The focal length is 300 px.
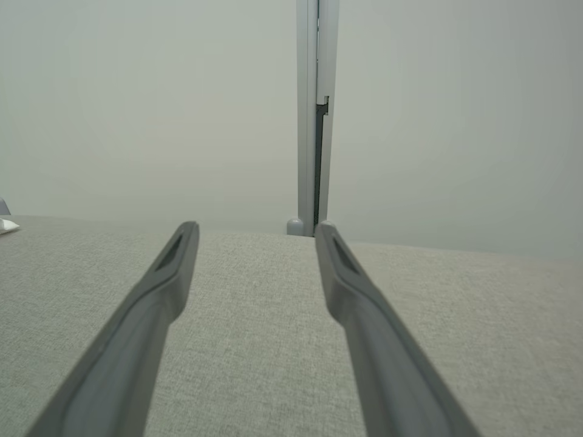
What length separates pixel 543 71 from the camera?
1.566 feet

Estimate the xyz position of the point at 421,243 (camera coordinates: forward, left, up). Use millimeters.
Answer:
(644, -266, -52)

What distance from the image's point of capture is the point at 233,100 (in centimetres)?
57.8

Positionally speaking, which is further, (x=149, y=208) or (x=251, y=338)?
(x=149, y=208)

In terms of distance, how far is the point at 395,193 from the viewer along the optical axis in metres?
0.609

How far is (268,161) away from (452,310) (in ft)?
1.482

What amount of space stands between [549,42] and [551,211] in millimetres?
284

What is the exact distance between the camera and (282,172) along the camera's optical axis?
0.629m

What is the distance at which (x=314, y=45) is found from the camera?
0.518 meters

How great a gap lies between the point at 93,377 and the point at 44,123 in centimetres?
90.1

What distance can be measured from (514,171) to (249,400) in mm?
587

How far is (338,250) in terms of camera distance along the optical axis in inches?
3.88

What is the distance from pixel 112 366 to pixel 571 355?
0.294 meters

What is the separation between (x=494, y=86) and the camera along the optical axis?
49.8 cm

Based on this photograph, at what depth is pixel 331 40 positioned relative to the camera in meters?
0.507

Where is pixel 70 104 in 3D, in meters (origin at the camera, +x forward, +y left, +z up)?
(0.643, 0.522, 0.272)

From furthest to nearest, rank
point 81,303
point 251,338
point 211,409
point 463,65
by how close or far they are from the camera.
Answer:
point 463,65 → point 81,303 → point 251,338 → point 211,409

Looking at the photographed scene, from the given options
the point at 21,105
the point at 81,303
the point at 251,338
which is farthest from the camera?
the point at 21,105

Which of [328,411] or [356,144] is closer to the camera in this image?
[328,411]

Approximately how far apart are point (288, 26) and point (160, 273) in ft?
1.806

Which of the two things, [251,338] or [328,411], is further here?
[251,338]

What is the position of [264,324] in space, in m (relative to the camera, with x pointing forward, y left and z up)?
(0.237, 0.022, -0.085)

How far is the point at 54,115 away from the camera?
0.665 meters
